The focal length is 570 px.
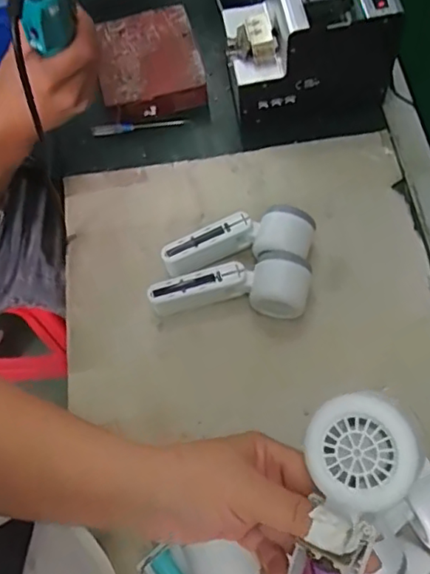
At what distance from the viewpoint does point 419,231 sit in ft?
2.068

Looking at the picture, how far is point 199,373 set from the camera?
24.38 inches

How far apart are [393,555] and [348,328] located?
218 mm

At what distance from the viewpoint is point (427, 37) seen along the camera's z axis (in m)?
1.118

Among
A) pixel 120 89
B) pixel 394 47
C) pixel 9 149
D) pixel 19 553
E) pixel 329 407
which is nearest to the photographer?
pixel 329 407

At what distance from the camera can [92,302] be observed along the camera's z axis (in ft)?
2.067

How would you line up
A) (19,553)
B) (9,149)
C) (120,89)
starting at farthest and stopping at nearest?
(120,89), (9,149), (19,553)

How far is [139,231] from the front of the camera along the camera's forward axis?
66.6 cm

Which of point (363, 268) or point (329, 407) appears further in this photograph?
point (363, 268)

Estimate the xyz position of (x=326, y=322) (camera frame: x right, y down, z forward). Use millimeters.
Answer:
(119, 38, 612)

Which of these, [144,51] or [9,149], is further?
[144,51]

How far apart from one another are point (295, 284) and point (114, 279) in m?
0.203

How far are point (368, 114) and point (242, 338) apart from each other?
32.3cm

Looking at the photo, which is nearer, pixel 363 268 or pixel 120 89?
pixel 363 268

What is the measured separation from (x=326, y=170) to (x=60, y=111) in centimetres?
31.1

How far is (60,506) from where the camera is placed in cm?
32.2

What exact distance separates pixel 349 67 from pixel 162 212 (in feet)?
0.877

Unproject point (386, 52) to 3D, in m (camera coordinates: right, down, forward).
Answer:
(0.190, -0.258, 0.625)

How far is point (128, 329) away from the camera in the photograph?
61.3 cm

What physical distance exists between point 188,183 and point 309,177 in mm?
144

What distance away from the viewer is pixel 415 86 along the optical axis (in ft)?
3.809

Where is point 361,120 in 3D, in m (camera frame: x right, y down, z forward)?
(0.182, -0.206, 0.706)

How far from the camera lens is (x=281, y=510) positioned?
300 mm
